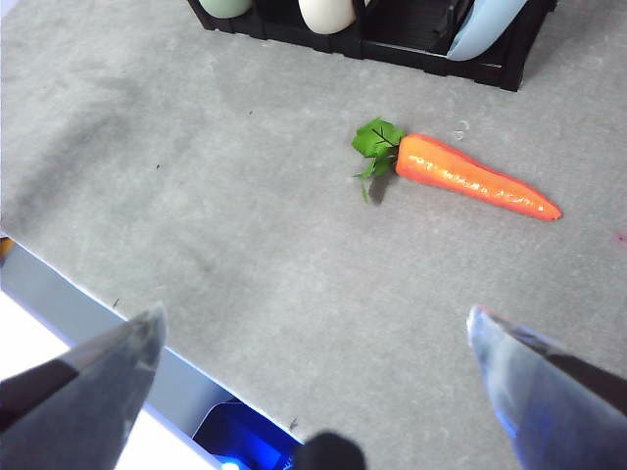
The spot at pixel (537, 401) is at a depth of 0.100 m.
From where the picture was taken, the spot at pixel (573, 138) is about 0.381 m away.
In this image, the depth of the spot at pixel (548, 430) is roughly 0.096 m.
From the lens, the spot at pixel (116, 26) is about 0.628 m away.
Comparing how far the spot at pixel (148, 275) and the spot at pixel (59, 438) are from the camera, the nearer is the spot at pixel (59, 438).
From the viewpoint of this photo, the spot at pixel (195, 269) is 0.428 m away.
